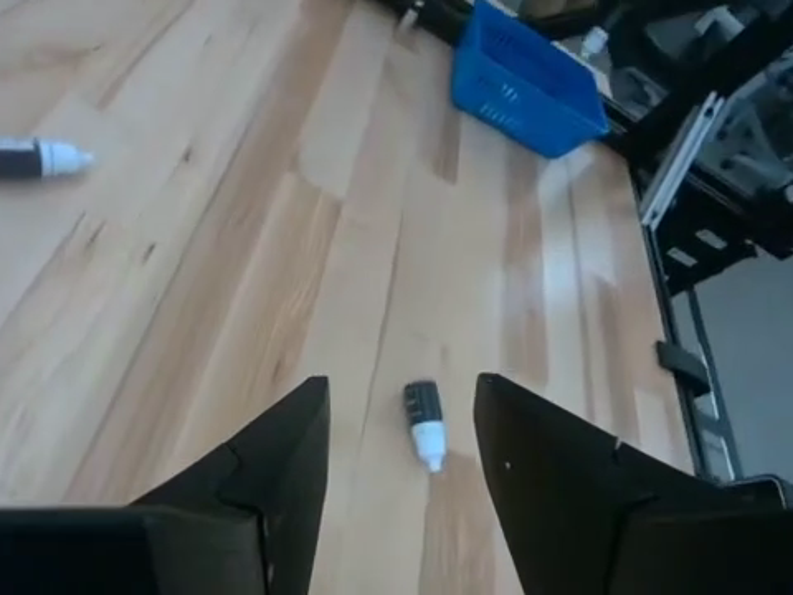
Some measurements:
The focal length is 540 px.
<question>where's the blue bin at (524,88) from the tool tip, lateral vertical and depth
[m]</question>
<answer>Move 0.135 m to the right, 0.073 m up and 0.417 m forward.</answer>
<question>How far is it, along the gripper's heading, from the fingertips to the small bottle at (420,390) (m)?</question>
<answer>Roughly 0.170 m ahead of the tips.</answer>
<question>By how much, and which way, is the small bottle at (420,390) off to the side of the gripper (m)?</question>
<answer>0.023 m to the right or so.</answer>
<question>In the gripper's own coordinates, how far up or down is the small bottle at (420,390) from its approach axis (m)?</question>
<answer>The gripper's vertical error to the small bottle at (420,390), expressed in its own frame, is 0.094 m down.</answer>
